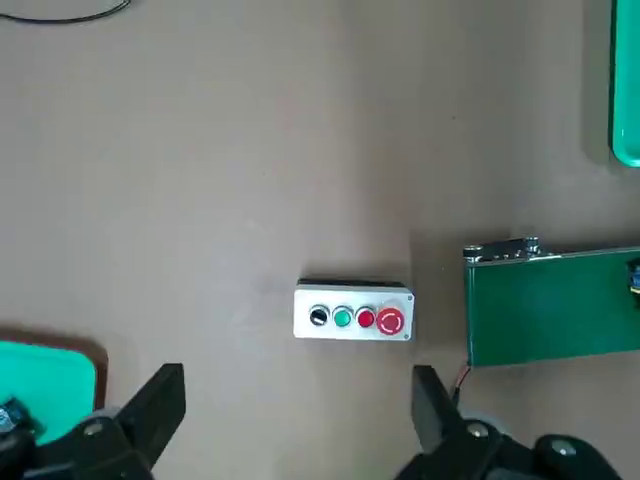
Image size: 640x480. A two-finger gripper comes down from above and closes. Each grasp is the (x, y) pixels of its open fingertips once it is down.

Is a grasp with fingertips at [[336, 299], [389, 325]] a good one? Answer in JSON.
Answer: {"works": false, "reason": "too_narrow"}

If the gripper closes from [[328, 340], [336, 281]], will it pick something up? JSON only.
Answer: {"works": true}

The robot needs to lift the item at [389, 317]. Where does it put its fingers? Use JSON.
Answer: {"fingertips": [[361, 341], [365, 282]]}

